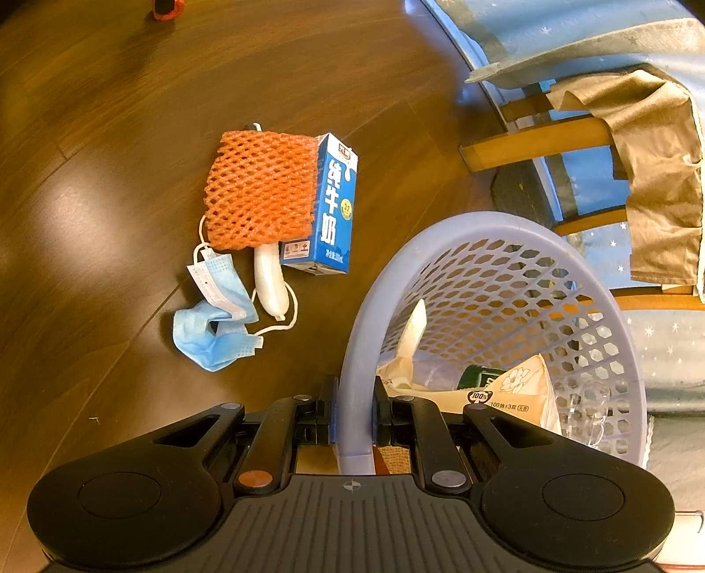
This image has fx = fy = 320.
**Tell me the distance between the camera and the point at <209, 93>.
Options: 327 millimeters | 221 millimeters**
221 millimeters

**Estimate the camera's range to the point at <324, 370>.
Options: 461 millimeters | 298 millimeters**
298 millimeters

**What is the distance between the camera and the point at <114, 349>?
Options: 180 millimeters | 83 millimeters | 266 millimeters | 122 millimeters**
180 millimeters

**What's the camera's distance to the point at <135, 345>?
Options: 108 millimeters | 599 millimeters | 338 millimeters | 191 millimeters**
191 millimeters

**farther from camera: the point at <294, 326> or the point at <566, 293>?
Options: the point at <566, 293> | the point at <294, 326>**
the point at <294, 326>

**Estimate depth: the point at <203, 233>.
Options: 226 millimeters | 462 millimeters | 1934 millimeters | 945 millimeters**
226 millimeters

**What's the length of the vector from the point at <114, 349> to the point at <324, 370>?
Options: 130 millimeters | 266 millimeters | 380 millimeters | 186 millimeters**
186 millimeters

